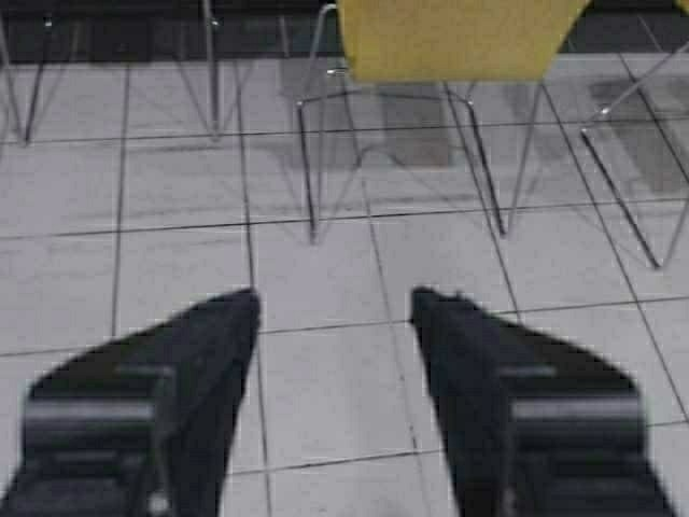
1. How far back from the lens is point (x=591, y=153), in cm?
about 180.0 cm
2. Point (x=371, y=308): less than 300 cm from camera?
yep
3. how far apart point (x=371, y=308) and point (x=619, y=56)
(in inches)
about 44.0 in
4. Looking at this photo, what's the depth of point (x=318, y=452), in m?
about 1.327 m
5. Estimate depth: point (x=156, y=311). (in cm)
about 145.8 cm
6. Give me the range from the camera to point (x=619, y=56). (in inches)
about 79.6 in
